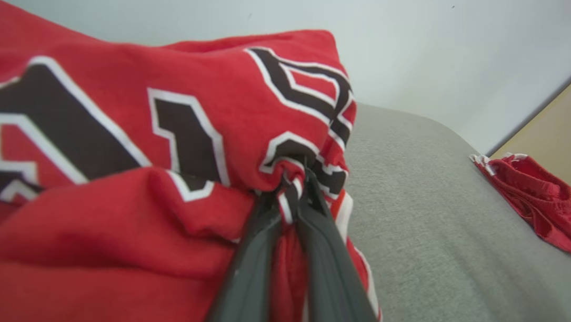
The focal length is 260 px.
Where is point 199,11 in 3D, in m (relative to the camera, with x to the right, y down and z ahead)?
(-0.132, -0.229, 0.388)

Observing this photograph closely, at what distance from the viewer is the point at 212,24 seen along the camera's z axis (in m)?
0.41

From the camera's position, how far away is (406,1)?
0.51 m

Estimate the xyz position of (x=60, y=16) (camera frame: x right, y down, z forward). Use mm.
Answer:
(-295, -190, 319)

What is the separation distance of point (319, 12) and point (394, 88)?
1.017 feet

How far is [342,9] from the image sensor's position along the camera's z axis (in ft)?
1.55

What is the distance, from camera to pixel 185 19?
38.7cm

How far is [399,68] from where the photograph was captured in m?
0.62

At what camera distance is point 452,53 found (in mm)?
652

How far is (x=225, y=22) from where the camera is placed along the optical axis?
16.27 inches

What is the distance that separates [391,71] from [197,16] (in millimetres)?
455

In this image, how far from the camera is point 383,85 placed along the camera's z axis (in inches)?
25.10

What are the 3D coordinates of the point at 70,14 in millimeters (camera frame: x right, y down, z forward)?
(-284, -194, 323)

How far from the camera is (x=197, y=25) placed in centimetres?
39.8

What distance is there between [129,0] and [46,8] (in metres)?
0.10
